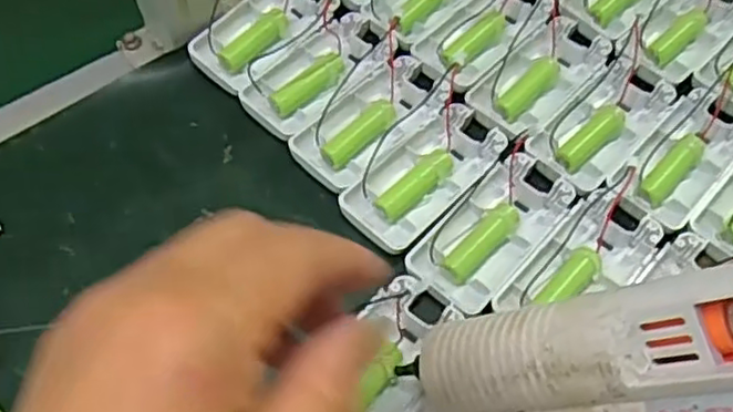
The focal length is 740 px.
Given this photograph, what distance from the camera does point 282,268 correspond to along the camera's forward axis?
0.188 meters

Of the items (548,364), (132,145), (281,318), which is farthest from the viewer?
(132,145)

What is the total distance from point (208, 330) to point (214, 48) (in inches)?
11.46

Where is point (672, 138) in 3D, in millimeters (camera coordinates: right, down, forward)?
(166, -36, 401)

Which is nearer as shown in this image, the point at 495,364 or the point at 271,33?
the point at 495,364

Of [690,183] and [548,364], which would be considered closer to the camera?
[548,364]

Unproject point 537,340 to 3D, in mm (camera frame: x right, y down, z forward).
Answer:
(61, 48, 265)

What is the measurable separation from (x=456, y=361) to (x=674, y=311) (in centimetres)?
8.7

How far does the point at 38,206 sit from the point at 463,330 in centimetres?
23.7

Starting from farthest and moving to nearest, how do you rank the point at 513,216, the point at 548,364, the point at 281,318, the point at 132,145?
the point at 132,145 > the point at 513,216 > the point at 548,364 > the point at 281,318

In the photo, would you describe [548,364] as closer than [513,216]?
Yes

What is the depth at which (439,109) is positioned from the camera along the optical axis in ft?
1.347

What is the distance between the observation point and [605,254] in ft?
1.241

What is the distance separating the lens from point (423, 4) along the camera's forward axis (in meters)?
0.453

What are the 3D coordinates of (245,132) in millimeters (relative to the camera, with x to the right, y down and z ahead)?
(-68, -41, 412)

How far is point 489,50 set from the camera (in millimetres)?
433

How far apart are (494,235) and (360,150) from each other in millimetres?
86

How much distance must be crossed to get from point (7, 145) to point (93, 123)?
1.87 inches

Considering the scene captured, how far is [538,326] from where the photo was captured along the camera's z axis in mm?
268

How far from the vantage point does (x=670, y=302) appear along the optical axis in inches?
9.26

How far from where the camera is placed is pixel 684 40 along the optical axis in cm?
43.7

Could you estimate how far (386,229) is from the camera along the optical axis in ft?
1.243

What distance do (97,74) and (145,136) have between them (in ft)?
0.190
